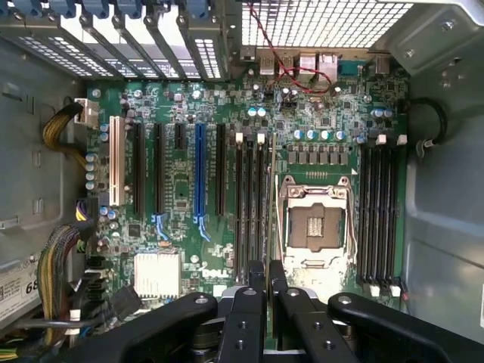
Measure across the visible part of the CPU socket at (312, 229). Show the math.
Physical size ≈ 8.2 cm
Opposite edges: (312, 268), (313, 185)
Size in the image = √((313 − 312)² + (268 − 185)²) = 83 px
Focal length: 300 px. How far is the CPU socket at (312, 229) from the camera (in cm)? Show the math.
Distance = focal length × physical size ÷ size in the image = 300 × 8.2 ÷ 83 = 29.6 cm
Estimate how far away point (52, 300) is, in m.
0.222
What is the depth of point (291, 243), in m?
0.298
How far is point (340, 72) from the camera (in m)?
0.288
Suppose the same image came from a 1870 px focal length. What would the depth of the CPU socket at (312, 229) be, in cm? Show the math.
Distance = focal length × physical size ÷ size in the image = 1870 × 8.2 ÷ 83 = 184.7 cm
